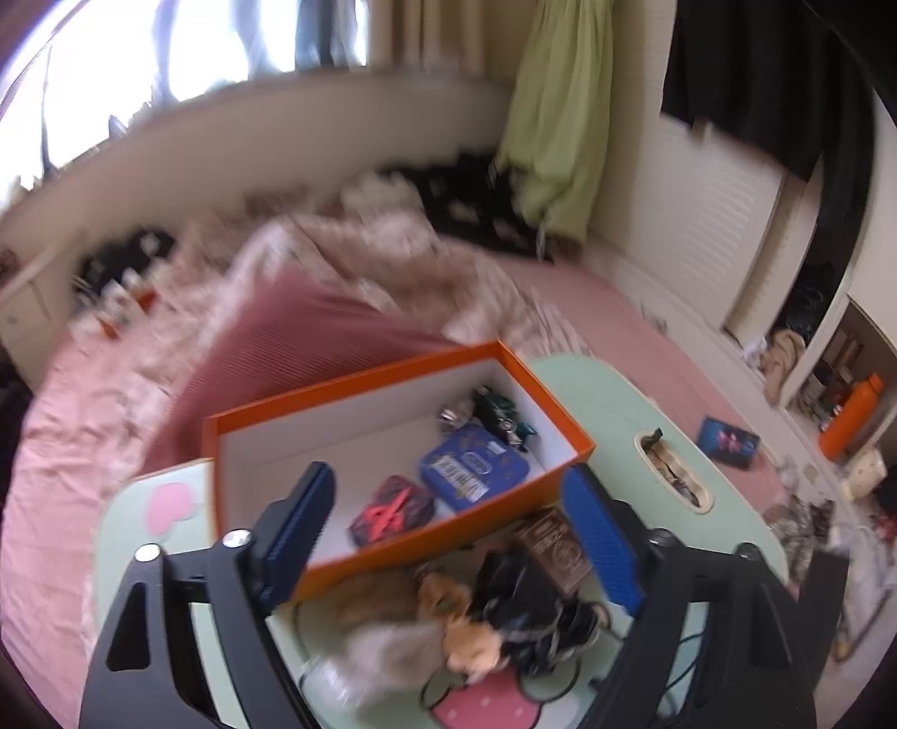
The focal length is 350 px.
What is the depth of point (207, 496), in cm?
21.4
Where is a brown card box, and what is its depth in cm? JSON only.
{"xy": [555, 556], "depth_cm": 18.3}
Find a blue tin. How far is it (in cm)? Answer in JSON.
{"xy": [474, 474], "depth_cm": 23.9}
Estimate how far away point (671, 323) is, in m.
0.733
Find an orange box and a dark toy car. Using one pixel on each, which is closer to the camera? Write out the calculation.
Orange box: at (567, 418), depth ≈ 22.6 cm
Dark toy car: at (505, 415), depth ≈ 26.4 cm
Compare the depths: 22.6 < 26.4
Closer to the camera: orange box
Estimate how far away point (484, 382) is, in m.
0.290
